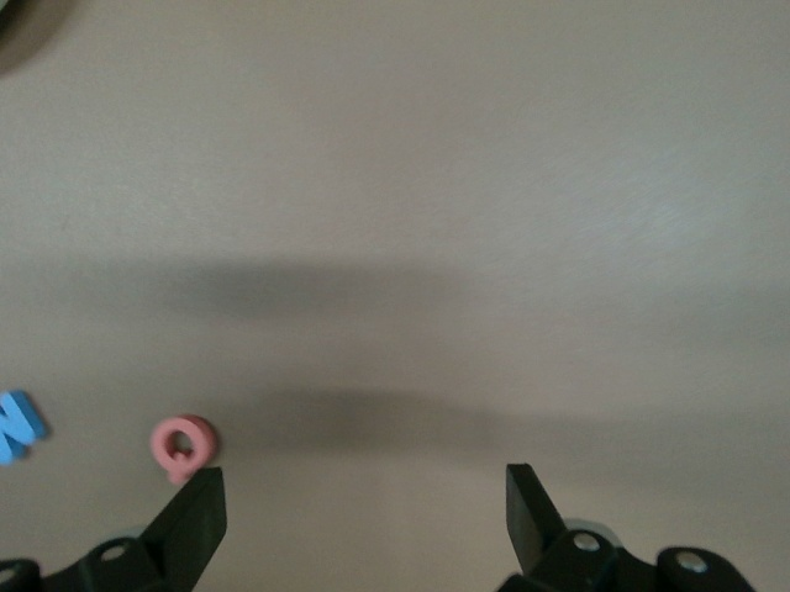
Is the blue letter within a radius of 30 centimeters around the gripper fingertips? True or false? true
